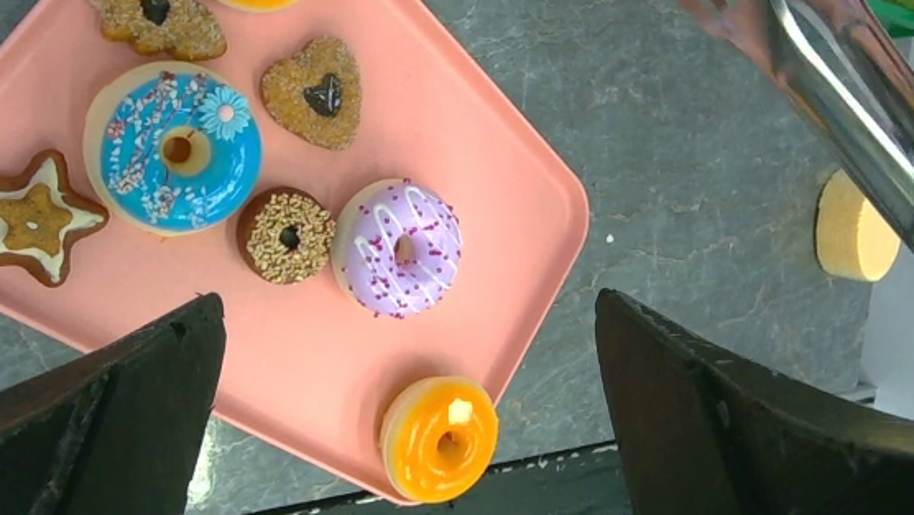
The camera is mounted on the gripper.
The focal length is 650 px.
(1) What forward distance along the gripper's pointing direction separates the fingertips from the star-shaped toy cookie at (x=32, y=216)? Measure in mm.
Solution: Roughly 75 millimetres
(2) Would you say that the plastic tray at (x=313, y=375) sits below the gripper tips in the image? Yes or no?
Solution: Yes
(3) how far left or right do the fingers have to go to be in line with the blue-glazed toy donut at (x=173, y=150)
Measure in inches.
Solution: Left by 3.8 inches
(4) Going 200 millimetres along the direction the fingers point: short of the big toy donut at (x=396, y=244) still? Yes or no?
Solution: No
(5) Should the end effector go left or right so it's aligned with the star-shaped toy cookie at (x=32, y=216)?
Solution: Left
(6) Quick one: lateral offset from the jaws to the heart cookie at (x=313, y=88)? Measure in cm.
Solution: Left by 4.5 centimetres
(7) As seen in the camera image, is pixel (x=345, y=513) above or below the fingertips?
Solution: Below
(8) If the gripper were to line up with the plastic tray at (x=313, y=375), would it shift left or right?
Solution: Left
